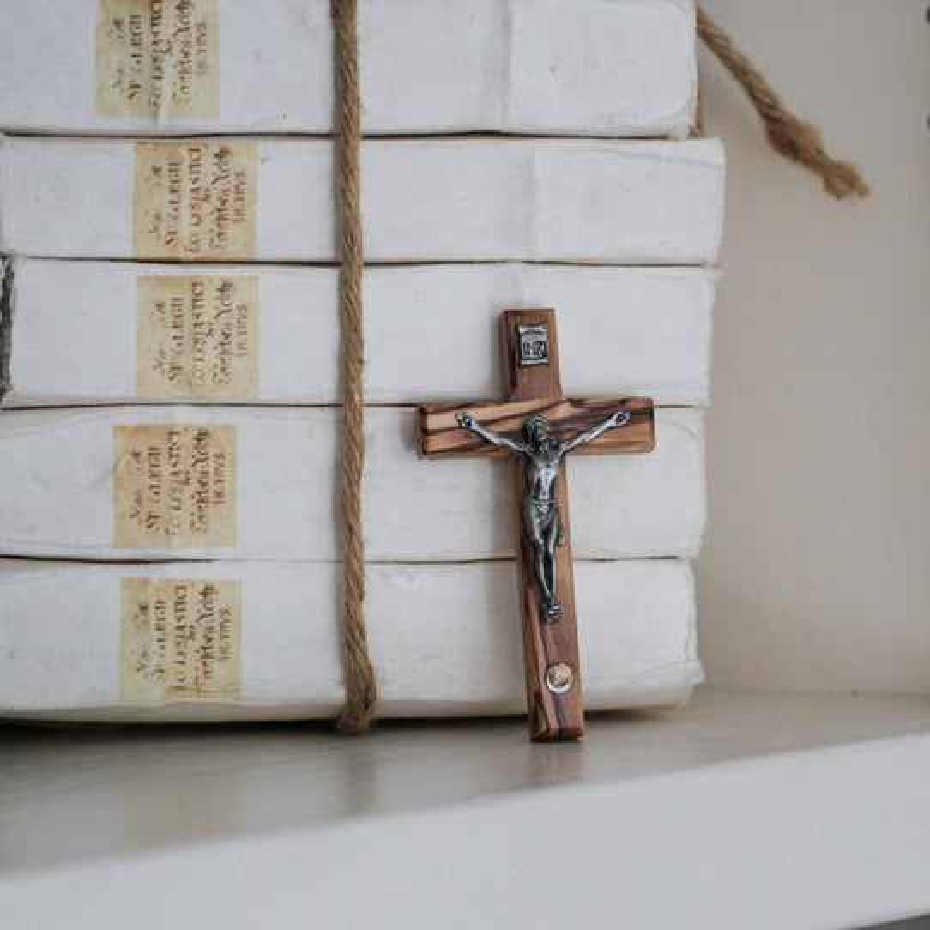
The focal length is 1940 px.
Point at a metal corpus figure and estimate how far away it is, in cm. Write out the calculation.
Pixel: (543, 489)
Edge pixels: (539, 414), (549, 620)
Span in pixels = √((549 - 539)² + (620 - 414)²) = 206 px
Physical span ≈ 6.3 cm
Depth = focal length × physical span / span in pixels = 1940 × 6.3 / 206 = 59.3 cm
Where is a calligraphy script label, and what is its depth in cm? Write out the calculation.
Pixel: (198, 337)
Edge pixels: (179, 397), (217, 275)
Span in pixels = √((217 - 179)² + (397 - 275)²) = 128 px
Physical span ≈ 3.9 cm
Depth = focal length × physical span / span in pixels = 1940 × 3.9 / 128 = 59.1 cm
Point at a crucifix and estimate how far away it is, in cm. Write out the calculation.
Pixel: (541, 496)
Edge pixels: (527, 311), (558, 736)
Span in pixels = √((558 - 527)² + (736 - 311)²) = 426 px
Physical span ≈ 13.0 cm
Depth = focal length × physical span / span in pixels = 1940 × 13.0 / 426 = 59.2 cm
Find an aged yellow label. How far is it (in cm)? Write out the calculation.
Pixel: (194, 201)
Edge pixels: (134, 211), (256, 189)
Span in pixels = √((256 - 134)² + (211 - 189)²) = 124 px
Physical span ≈ 3.8 cm
Depth = focal length × physical span / span in pixels = 1940 × 3.8 / 124 = 59.5 cm
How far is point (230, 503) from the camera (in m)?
0.594
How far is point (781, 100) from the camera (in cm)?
68.3
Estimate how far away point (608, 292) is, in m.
0.614
